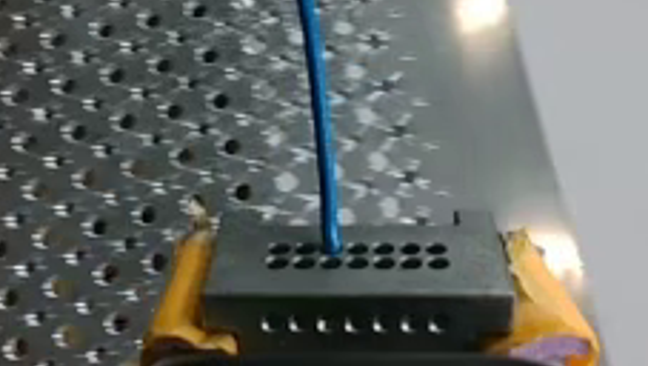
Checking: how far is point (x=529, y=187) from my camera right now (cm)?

About 36.2cm from the camera.

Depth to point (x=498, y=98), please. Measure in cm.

36.4cm or so.

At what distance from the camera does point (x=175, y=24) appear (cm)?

36.0cm.

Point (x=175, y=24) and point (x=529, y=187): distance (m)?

I'd say 0.164m.

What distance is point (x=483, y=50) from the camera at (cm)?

It's about 36.6cm away.

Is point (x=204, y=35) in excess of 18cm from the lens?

yes

